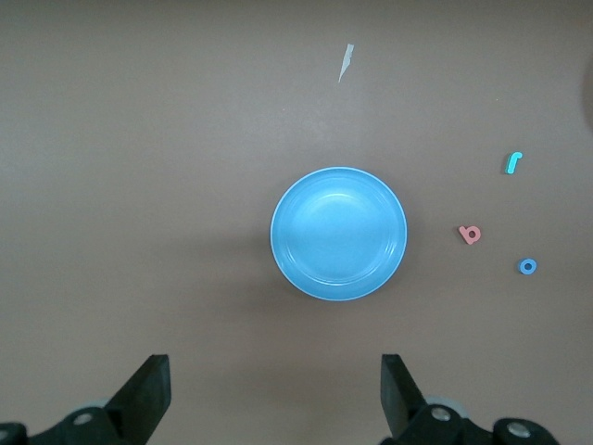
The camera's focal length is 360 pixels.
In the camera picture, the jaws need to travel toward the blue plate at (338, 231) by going up.
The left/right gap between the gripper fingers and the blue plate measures 69 mm right.
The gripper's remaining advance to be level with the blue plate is 380 mm.
